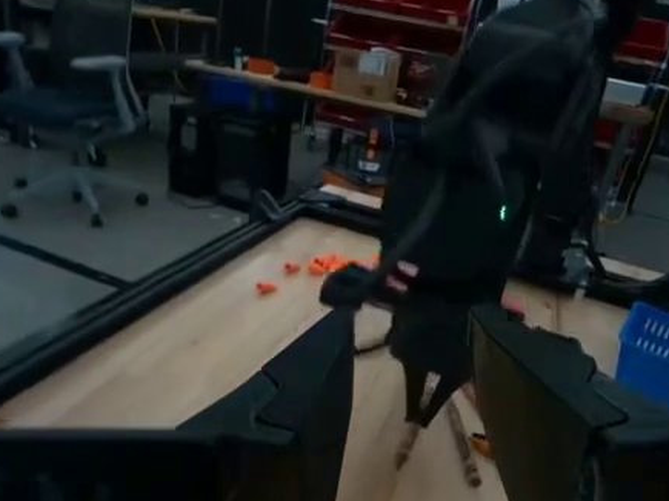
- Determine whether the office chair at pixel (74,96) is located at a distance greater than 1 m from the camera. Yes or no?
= Yes
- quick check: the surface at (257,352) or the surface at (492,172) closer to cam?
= surface at (492,172)
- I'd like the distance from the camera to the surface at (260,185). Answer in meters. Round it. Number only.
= 2.9
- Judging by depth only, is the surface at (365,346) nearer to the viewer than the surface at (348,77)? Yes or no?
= Yes
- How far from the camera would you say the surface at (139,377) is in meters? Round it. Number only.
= 0.4
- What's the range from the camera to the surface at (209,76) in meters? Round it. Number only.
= 3.2
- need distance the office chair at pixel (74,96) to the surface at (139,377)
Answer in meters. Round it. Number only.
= 2.6
